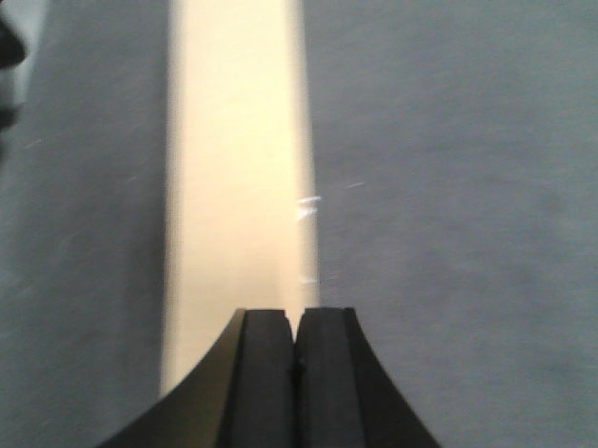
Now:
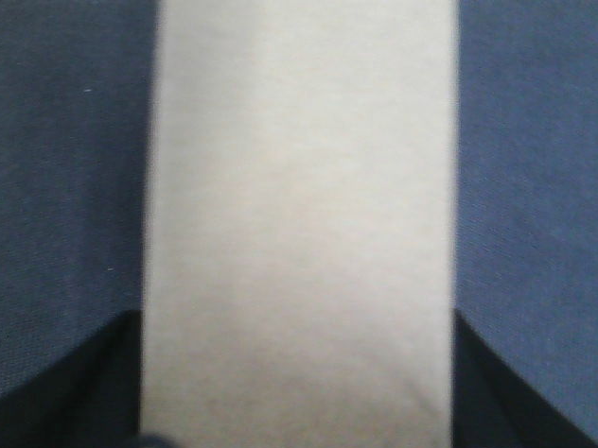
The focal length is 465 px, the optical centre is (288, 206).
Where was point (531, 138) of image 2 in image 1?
[442, 205]
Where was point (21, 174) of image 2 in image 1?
[83, 238]
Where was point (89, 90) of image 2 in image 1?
[132, 181]
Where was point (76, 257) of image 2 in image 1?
[117, 295]
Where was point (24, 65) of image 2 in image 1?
[89, 167]
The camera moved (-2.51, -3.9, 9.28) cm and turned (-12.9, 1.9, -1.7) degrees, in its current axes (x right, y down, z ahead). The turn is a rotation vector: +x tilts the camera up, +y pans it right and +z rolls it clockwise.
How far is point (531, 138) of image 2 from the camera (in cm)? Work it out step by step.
In image 1: (442, 205)
Lens distortion: small
Without the rotation = (442, 205) rotated by (12.9, -1.9, 1.7) degrees = (430, 104)
Parallax in x = 430 - 531 = -101 px
Pixels from centre = 430 - 288 = 142 px
Depth = (focal length · move right - pixels from centre · move ahead) / parallax = (465 · (-2.51) - 142 · 9.28) / (-101) = (-1167.15 - 1317.76) / (-101) = -2484.91 / (-101) = 24.6 cm
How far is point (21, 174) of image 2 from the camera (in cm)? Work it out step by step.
In image 1: (83, 238)
Lens distortion: small
Without the rotation = (83, 238) rotated by (12.9, -1.9, 1.7) degrees = (62, 126)
Parallax in y = 126 - 174 = -48 px
Pixels from centre = 126 - 206 = -80 px
Depth = (focal length · move down - pixels from centre · move ahead) / parallax = (465 · (-3.9) - (-80) · 9.28) / (-48) = (-1813.5 - (-742.4)) / (-48) = -1071.1 / (-48) = 22.3 cm
